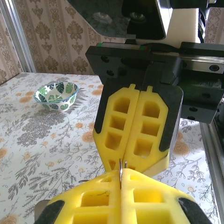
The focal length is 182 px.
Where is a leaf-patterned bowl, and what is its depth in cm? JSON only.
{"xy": [56, 95], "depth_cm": 56.0}
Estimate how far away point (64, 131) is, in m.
0.451
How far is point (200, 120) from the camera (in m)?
0.154
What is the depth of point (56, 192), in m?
0.316
